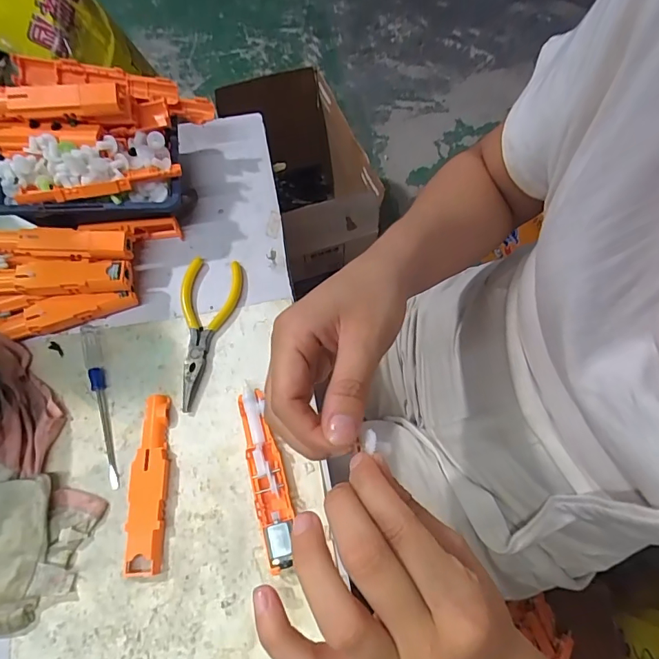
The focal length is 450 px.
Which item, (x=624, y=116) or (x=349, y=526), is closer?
(x=349, y=526)

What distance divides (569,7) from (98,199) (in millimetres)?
1644

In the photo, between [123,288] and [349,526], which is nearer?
[349,526]

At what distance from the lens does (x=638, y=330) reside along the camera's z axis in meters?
0.25

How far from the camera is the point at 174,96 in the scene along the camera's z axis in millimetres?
381

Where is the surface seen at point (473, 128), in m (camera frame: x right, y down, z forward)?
(0.403, -0.564, 1.269)

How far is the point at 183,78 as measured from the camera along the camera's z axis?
1.27m

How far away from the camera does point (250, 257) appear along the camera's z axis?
395mm

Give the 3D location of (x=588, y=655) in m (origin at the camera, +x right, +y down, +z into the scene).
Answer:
(0.418, 0.527, 0.730)

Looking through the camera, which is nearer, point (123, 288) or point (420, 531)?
point (420, 531)

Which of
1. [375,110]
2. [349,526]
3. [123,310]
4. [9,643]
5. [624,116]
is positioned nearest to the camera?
[349,526]

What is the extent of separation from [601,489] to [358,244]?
0.71 m

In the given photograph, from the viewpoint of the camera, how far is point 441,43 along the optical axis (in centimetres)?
134.7

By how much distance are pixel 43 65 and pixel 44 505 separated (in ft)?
1.09

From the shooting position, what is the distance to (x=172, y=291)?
0.38 metres

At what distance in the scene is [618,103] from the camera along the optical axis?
232 mm

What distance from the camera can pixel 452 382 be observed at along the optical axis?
0.41m

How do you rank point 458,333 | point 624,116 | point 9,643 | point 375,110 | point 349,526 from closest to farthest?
1. point 349,526
2. point 624,116
3. point 9,643
4. point 458,333
5. point 375,110

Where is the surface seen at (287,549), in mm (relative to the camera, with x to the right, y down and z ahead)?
(-27, 141, 290)

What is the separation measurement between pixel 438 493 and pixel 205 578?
7.94 inches

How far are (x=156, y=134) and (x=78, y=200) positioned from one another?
8.1 cm

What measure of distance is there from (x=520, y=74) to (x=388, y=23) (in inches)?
16.52

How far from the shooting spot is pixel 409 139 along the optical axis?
125.7 centimetres
